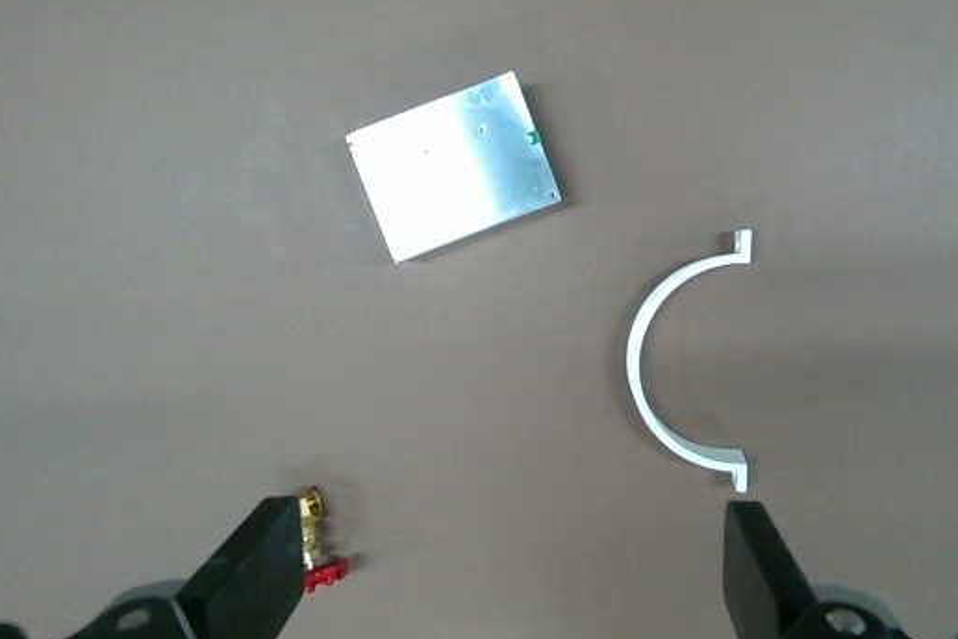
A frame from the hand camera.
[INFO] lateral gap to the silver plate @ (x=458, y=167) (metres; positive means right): -0.062
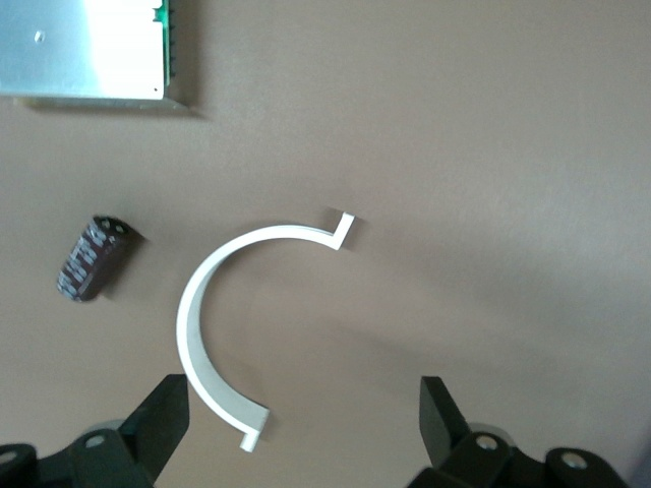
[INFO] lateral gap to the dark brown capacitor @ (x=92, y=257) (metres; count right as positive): -0.159
